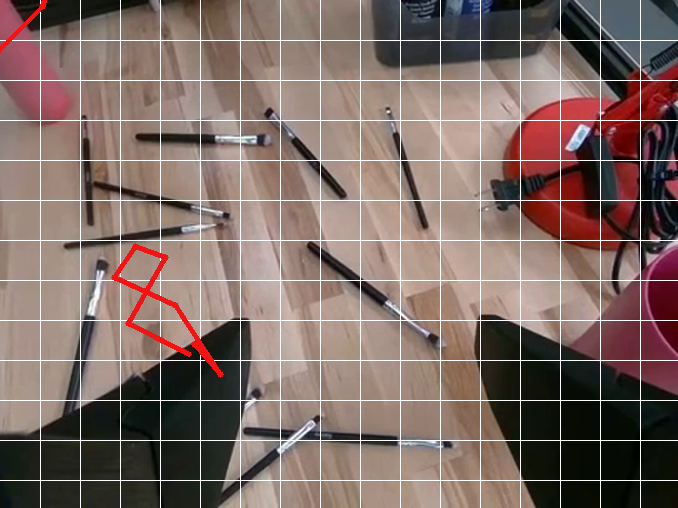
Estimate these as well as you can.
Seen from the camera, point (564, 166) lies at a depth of 380 mm.
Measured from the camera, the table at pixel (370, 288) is 358 mm away.
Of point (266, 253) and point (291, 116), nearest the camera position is point (266, 253).
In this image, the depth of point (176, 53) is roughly 512 mm.
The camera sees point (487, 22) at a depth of 446 mm.
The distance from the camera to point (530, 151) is 391 mm.
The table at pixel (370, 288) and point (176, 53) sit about 364 mm from each other.
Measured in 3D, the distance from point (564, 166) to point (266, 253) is 257 mm.
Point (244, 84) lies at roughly 482 mm from the camera.
